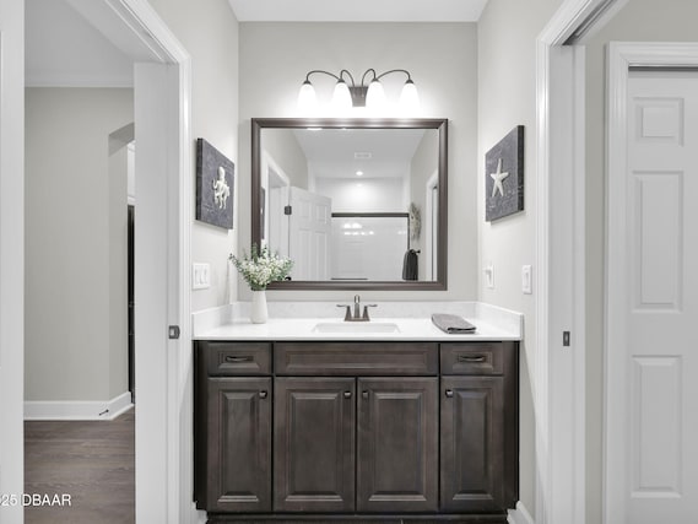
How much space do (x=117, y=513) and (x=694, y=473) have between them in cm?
258

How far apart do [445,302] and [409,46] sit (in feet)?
5.05

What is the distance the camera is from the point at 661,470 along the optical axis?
187 cm

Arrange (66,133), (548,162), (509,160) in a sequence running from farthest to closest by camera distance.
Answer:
(66,133)
(509,160)
(548,162)

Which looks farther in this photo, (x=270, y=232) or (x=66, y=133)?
(x=66, y=133)

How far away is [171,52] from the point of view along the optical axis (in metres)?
1.81

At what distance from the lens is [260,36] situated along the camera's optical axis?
273 centimetres

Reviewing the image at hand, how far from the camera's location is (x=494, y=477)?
6.63ft

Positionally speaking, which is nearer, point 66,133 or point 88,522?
point 88,522

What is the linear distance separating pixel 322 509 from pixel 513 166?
1.75m

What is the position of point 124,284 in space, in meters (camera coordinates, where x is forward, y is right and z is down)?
(3.56, -1.71, 0.17)

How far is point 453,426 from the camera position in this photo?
6.67ft

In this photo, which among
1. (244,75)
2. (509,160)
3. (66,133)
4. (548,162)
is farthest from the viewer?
(66,133)

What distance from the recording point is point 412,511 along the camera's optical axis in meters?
2.04

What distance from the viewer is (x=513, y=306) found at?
2104mm

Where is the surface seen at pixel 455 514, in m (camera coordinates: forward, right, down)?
(2.10, 0.49, 1.16)

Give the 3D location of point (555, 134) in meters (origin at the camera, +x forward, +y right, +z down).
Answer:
(1.70, 0.78, -0.48)

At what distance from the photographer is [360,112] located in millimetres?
2724

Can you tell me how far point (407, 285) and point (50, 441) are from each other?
254 centimetres

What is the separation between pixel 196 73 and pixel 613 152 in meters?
1.81

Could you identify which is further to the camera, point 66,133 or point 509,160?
point 66,133

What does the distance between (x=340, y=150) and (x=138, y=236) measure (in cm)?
130

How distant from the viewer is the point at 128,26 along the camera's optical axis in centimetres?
155
